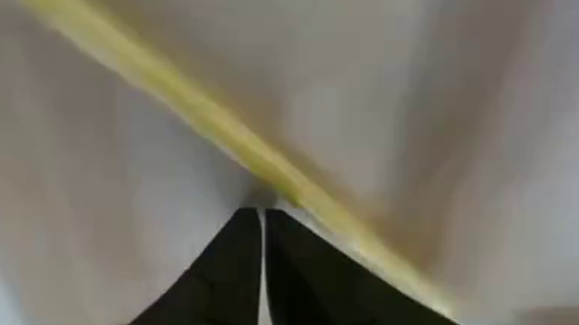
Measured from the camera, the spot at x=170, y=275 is 11 centimetres away.
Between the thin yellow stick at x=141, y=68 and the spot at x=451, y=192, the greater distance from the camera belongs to the spot at x=451, y=192.
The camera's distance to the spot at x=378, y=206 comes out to 11 centimetres.
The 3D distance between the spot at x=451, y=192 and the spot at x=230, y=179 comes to 5 centimetres.
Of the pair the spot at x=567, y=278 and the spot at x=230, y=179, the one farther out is the spot at x=567, y=278.
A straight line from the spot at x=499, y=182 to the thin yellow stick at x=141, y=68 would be 8 centimetres long.
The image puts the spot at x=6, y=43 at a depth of 7 centimetres.
